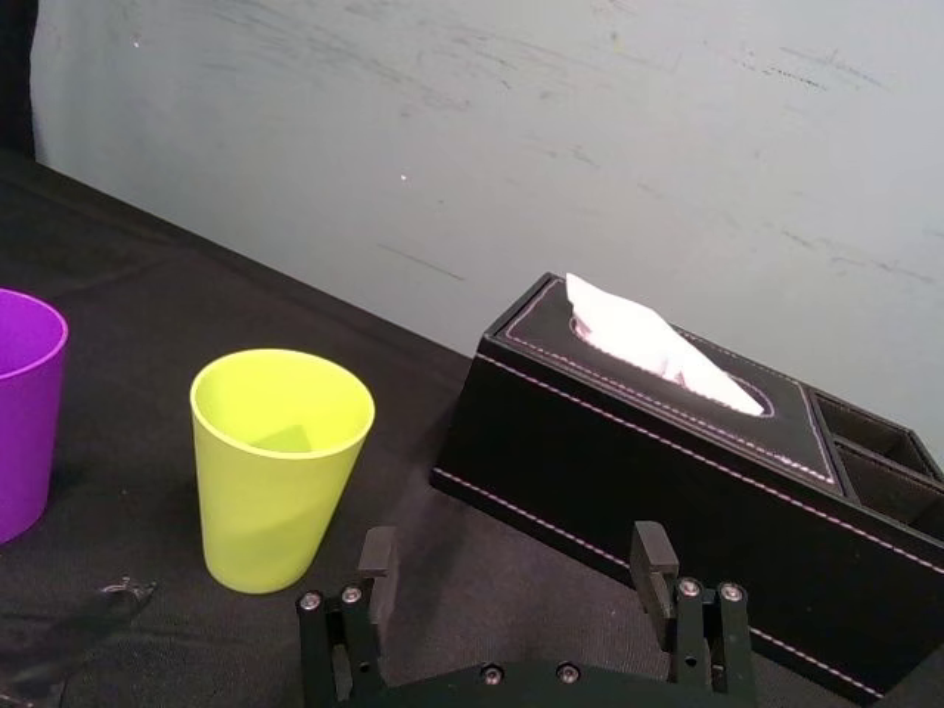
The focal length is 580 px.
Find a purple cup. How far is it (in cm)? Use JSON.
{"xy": [22, 406], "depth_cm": 18.7}
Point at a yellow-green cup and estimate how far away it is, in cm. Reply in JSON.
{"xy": [276, 465], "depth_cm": 18.6}
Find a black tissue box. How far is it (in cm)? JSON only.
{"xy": [664, 444], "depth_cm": 25.7}
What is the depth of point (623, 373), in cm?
28.0
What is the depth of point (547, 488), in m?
0.29
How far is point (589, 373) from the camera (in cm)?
26.8
